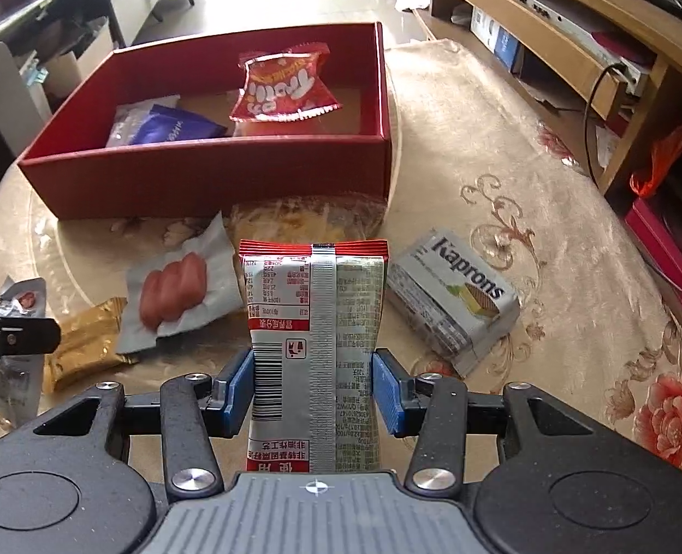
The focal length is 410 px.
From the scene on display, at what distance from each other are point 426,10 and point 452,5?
0.300 ft

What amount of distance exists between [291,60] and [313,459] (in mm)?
272

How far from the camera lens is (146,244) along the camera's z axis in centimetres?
27.1

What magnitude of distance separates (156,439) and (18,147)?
1.781 feet

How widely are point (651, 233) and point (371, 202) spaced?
41.5cm

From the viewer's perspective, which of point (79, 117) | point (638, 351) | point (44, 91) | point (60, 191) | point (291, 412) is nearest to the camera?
point (291, 412)

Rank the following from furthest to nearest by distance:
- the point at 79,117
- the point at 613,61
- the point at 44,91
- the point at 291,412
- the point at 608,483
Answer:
the point at 44,91 > the point at 613,61 > the point at 79,117 > the point at 291,412 > the point at 608,483

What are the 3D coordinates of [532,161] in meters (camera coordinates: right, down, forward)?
(0.159, -0.093, 0.301)

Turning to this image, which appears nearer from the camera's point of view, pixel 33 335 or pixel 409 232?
pixel 33 335

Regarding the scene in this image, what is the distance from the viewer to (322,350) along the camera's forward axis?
0.460 ft

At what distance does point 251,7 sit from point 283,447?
1624 millimetres

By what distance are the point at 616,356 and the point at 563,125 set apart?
0.52 metres

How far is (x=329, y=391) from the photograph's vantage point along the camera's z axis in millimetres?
138

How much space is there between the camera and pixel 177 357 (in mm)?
224

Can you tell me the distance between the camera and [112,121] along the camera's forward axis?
1.134 feet

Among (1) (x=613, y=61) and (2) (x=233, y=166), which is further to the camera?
(1) (x=613, y=61)

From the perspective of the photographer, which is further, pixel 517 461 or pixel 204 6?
pixel 204 6

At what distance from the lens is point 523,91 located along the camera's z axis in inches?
25.33

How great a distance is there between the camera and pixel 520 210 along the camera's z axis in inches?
10.80

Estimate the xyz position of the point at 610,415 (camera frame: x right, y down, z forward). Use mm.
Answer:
(161, 82, 194)

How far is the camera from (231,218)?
240 mm

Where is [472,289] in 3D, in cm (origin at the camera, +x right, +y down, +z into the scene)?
(7.5, 0.7, 22.5)

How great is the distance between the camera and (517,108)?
0.34 m
